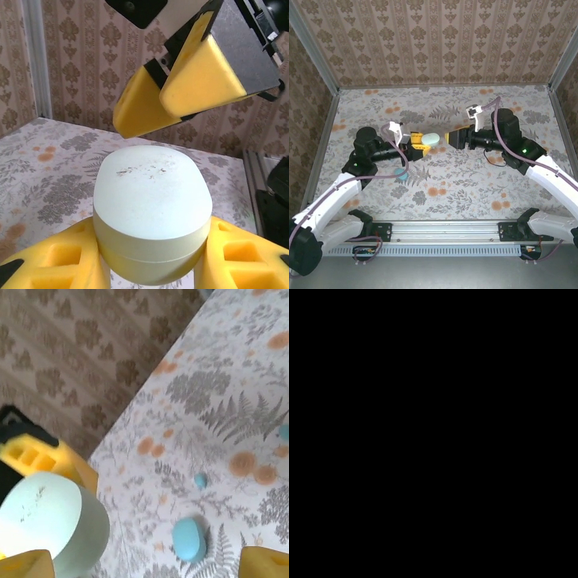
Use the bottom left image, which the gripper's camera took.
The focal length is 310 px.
- How far is the case near 48,524 laterally from where the fingertips are in centimetres? Format: JSON Count right as positive.
- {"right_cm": -3.8}
- From the tips of the fingers, how far forward along the approach axis is the case near 48,524 in centimetres? Format: JSON
- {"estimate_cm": 2.9}
